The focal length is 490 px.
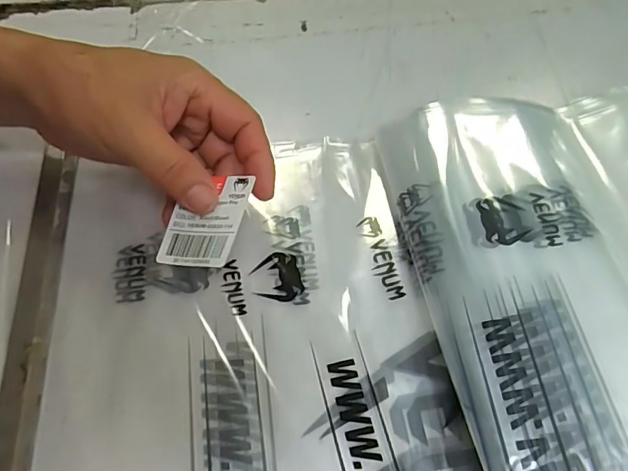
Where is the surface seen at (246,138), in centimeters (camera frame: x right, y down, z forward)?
(-3.7, -5.3, 26.8)

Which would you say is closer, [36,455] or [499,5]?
[36,455]

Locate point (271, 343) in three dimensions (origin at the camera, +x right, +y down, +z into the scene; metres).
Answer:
(-0.024, 0.061, 0.274)

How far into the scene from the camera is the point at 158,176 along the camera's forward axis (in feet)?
0.826

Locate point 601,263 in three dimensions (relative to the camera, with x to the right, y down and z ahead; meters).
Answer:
(0.160, 0.015, 0.271)

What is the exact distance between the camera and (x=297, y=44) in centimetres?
38.5

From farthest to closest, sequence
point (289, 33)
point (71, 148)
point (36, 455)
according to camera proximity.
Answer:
point (289, 33), point (71, 148), point (36, 455)

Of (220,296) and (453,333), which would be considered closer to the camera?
(453,333)

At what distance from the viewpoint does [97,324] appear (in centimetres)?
27.4

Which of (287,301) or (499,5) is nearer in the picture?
(287,301)

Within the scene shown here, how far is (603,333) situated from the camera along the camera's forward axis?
0.823ft

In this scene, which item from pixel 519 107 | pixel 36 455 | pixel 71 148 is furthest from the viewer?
pixel 519 107

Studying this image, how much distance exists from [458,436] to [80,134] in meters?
0.252

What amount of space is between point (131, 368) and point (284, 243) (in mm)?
113

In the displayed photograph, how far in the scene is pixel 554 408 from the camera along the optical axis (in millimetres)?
232

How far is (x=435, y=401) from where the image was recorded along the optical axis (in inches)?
10.33

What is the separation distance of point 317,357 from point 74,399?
5.08 inches

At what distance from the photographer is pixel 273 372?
0.266 m

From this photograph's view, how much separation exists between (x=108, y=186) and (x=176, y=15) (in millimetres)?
164

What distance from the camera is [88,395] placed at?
0.833ft

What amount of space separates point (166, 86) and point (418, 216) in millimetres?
158

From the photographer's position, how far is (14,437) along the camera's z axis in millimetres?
239

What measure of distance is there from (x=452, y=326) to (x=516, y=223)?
7.3 centimetres
